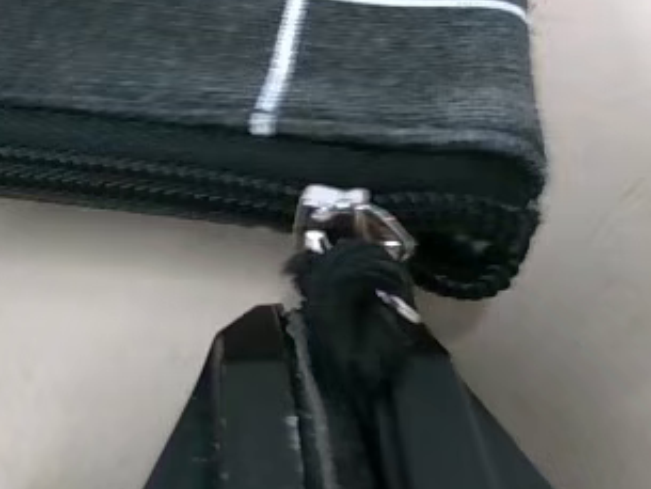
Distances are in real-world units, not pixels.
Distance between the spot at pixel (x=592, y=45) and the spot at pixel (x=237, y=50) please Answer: I'd say 3 inches.
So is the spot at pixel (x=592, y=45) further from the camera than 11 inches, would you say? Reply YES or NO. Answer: NO.
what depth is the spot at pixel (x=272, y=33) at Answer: I'd estimate 4 inches.
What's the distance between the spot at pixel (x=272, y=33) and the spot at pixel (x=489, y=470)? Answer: 2 inches
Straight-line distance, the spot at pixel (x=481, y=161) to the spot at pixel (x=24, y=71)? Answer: They're about 2 inches apart.
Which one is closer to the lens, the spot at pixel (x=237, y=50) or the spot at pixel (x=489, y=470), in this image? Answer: Going with the spot at pixel (x=489, y=470).
